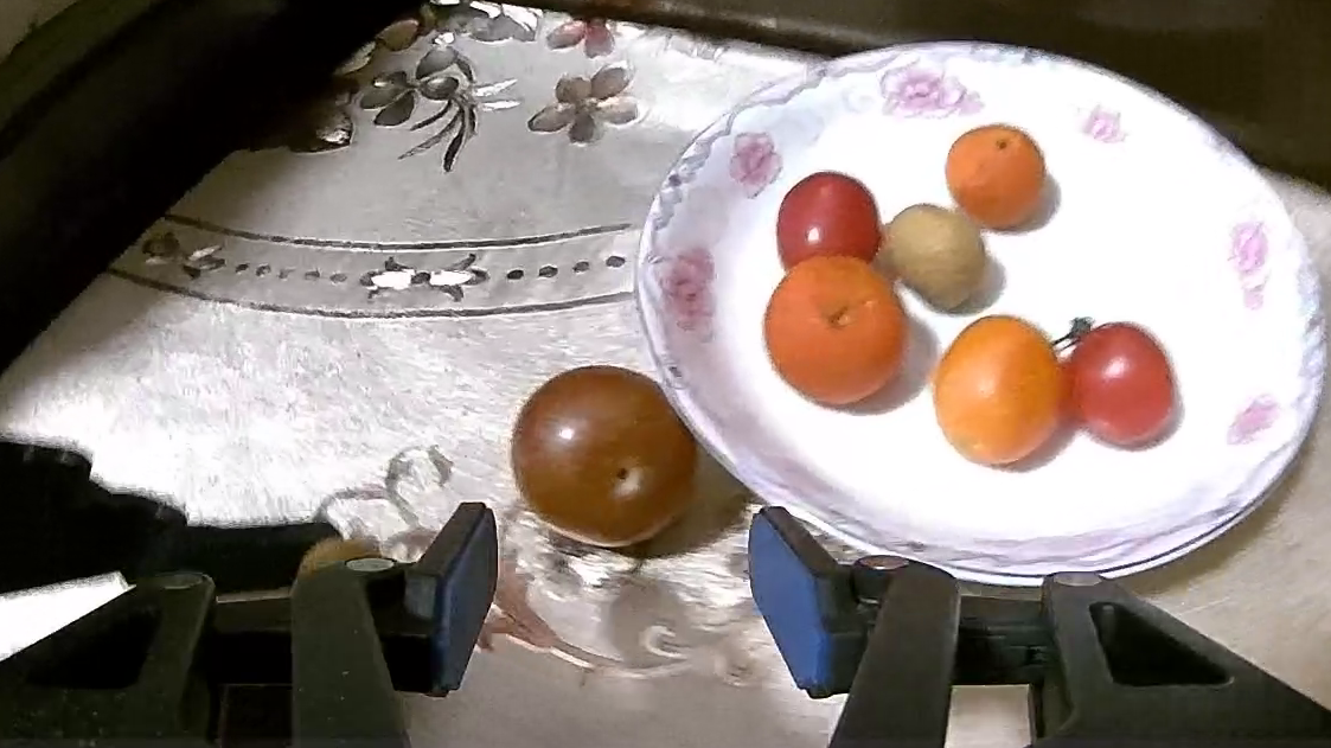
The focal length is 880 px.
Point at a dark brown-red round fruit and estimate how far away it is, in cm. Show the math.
Position in the image: (606, 456)
Edges: (548, 380), (656, 538)
Apparent size = √((656 - 548)² + (538 - 380)²) = 191 px
Actual size ≈ 4.2 cm
Distance = focal length × actual size / apparent size = 880 × 4.2 / 191 = 19.4 cm
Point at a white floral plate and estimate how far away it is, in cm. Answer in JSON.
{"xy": [1249, 427], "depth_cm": 16.6}
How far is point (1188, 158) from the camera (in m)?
0.217
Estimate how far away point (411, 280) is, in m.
0.272
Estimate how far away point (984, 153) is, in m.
0.229
